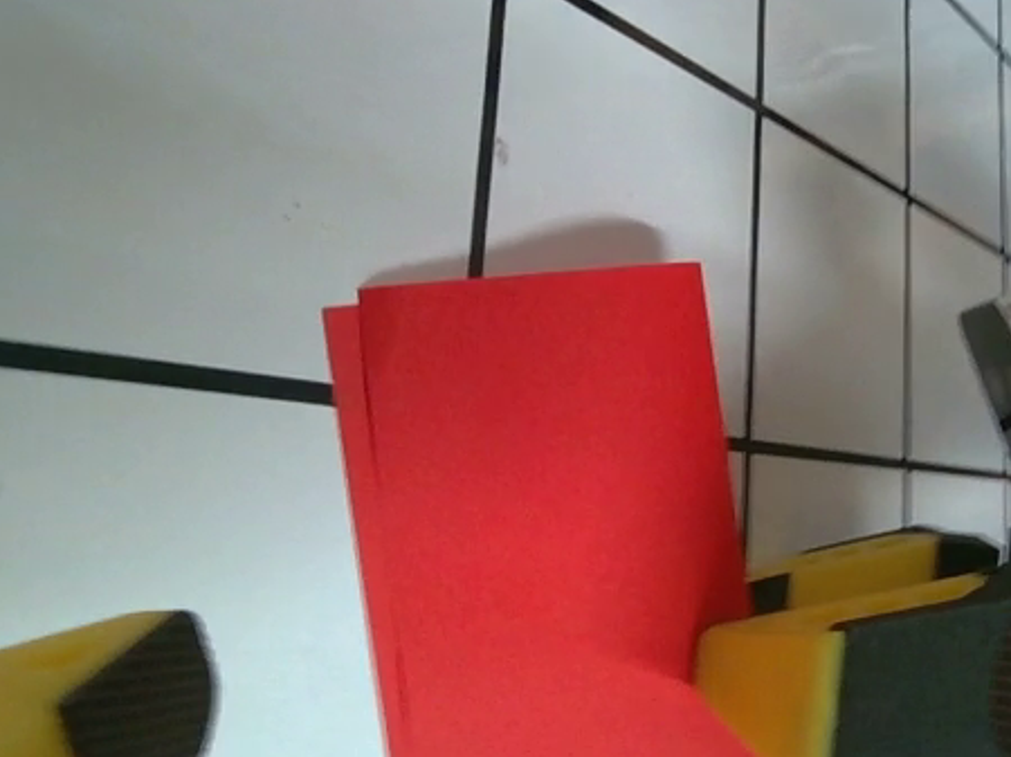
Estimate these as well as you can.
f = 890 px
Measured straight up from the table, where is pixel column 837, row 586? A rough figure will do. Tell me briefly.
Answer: Its height is 1 inch.
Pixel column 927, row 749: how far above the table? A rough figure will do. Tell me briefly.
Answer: Its height is 3 inches.
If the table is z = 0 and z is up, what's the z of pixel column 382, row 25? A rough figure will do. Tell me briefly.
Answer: It's 0 inches up.
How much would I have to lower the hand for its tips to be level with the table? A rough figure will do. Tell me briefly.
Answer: The drop is 3 inches.
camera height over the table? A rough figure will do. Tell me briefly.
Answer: The camera is at 6 inches.
